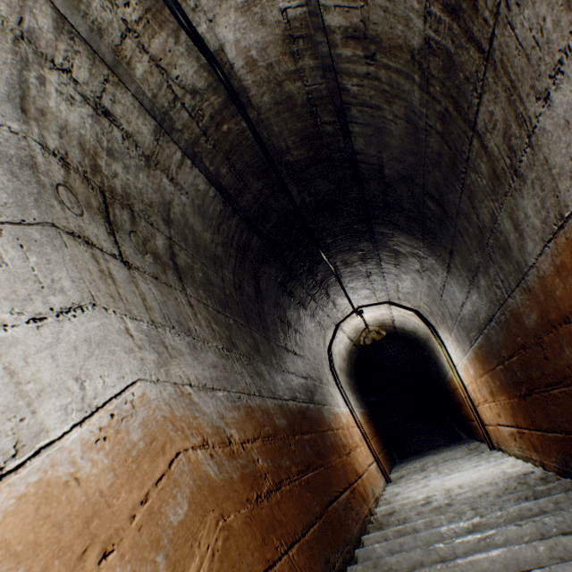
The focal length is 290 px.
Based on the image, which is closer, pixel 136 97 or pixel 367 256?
pixel 136 97

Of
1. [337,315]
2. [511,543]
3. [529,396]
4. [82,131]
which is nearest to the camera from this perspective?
[82,131]

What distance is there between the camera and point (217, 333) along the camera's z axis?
6.03 ft

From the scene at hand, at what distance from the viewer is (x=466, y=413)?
5.11 m

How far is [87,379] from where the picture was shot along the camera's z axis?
936mm

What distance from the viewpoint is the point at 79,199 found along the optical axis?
1194 millimetres

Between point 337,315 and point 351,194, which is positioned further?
point 337,315

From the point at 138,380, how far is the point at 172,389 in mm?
183

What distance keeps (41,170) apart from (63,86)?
343mm

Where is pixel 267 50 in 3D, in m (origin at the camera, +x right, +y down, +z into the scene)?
(-0.09, -1.12, 1.36)

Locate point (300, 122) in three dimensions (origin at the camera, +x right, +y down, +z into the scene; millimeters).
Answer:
(88, -970, 1701)

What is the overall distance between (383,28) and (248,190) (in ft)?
3.59

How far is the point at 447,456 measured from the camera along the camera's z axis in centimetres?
487

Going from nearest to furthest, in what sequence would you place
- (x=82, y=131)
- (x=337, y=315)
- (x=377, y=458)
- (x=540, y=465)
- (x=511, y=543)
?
1. (x=82, y=131)
2. (x=511, y=543)
3. (x=540, y=465)
4. (x=337, y=315)
5. (x=377, y=458)

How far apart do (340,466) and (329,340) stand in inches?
73.9

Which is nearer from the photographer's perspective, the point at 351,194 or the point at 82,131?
the point at 82,131

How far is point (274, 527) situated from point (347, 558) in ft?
3.50

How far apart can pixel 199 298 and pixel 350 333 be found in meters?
3.95

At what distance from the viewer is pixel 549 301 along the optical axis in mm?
1394

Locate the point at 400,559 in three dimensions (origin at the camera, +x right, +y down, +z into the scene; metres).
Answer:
(0.75, 1.80, 1.88)

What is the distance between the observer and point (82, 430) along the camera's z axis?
854 mm

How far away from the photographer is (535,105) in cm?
96

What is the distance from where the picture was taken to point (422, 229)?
91.9 inches
